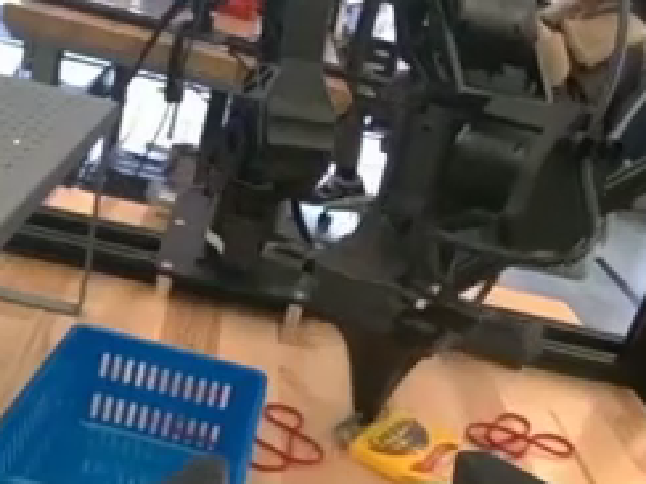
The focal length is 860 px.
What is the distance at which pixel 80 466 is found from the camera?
0.456 metres

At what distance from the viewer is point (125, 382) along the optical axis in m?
0.480

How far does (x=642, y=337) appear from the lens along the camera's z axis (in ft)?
2.434

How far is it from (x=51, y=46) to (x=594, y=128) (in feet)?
5.604

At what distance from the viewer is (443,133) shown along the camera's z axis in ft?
1.591

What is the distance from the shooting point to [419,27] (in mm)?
496

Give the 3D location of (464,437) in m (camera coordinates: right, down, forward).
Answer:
(0.098, 0.137, 0.593)

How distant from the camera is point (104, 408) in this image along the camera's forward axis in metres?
0.482

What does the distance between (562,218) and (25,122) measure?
0.973 feet

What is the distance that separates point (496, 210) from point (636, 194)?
278mm

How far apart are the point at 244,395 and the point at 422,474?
130mm

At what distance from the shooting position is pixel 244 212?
691mm

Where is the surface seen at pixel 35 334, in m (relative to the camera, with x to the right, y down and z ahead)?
(-0.196, 0.063, 0.572)

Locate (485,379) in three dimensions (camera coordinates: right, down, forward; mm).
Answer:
(130, 112, 694)

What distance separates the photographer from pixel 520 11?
0.502 metres

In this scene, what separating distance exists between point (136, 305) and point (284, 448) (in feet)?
0.638

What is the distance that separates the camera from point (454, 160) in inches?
18.74
